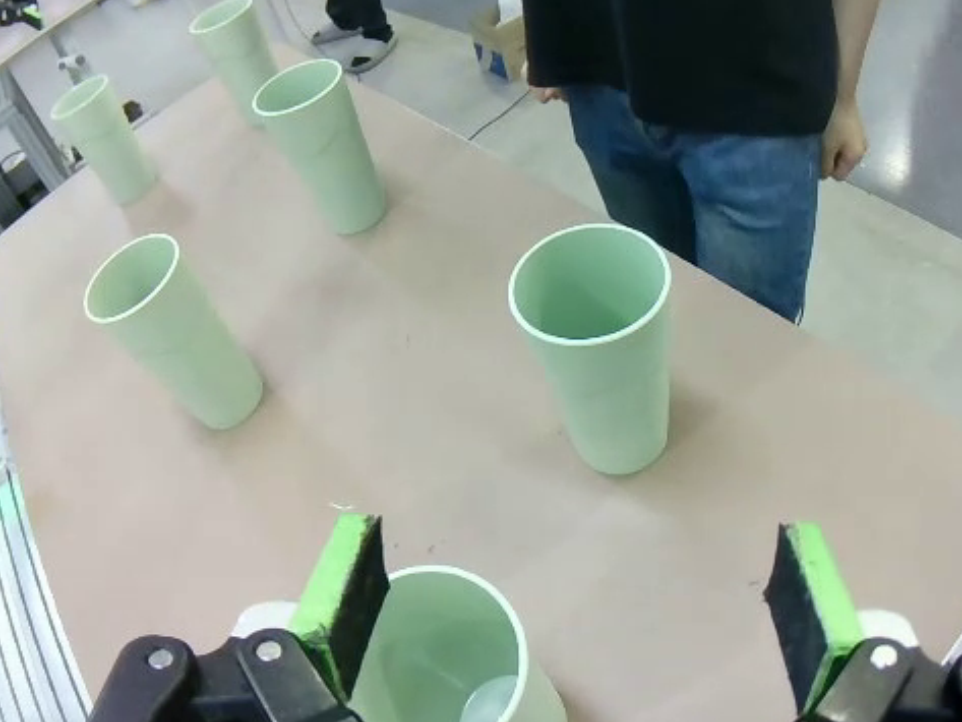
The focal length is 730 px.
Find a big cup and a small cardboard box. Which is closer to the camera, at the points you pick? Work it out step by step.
Big cup: at (306, 110), depth ≈ 60.2 cm
Small cardboard box: at (499, 41), depth ≈ 235.1 cm
Compare the depths: 60.2 < 235.1
Answer: big cup
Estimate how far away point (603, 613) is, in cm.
43.2
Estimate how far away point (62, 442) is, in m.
0.628
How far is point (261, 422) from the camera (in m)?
0.592
